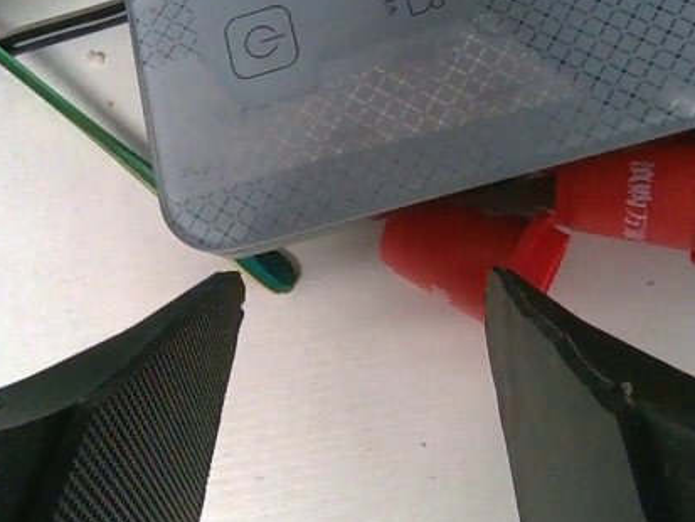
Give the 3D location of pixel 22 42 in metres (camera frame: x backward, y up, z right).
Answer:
(-0.222, 0.074, -0.111)

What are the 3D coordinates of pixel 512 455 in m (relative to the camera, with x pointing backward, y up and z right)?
(-0.126, -0.036, 0.031)

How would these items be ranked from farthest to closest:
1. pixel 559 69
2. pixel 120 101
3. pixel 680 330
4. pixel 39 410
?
1. pixel 120 101
2. pixel 680 330
3. pixel 559 69
4. pixel 39 410

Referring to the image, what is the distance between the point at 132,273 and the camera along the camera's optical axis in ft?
0.685

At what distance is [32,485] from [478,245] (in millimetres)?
120

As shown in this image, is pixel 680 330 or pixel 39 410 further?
pixel 680 330

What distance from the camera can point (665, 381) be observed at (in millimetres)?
83

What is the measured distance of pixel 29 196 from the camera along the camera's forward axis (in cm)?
21.8

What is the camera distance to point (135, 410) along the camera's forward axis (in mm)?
90

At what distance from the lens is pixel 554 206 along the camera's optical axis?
17.1 centimetres

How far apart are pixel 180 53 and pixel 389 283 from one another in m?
0.086

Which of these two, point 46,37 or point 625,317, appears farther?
point 46,37

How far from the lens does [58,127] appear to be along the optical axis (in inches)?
8.62

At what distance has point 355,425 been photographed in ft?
0.629

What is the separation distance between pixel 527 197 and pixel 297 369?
83 mm

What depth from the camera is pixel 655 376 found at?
0.281 feet

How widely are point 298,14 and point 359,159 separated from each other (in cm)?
4.0

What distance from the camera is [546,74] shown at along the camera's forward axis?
5.73 inches

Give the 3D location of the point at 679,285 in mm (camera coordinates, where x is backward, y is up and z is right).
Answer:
(-181, -7, 92)

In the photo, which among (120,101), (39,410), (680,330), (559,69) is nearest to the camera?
(39,410)

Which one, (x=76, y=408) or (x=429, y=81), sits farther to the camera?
(x=429, y=81)

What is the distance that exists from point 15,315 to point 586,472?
0.189m
